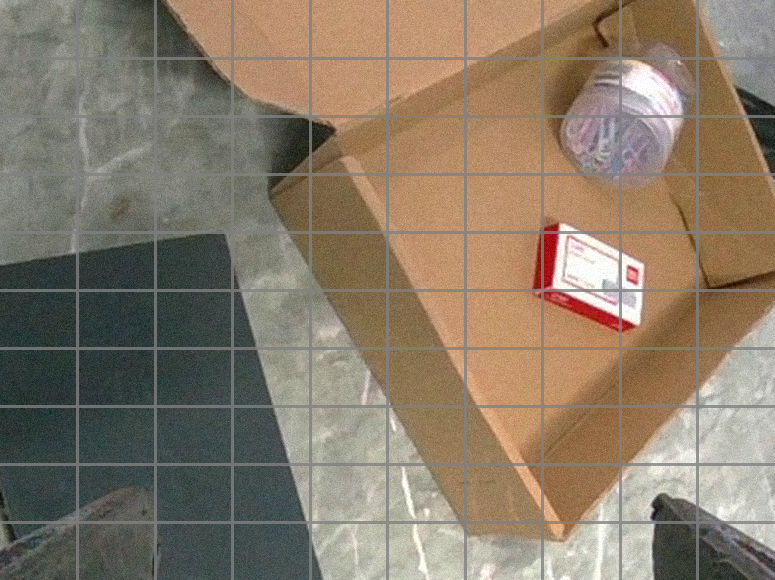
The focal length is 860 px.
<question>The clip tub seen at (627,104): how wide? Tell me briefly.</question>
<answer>Side to side, the width of the clip tub seen at (627,104) is about 2.2 inches.</answer>
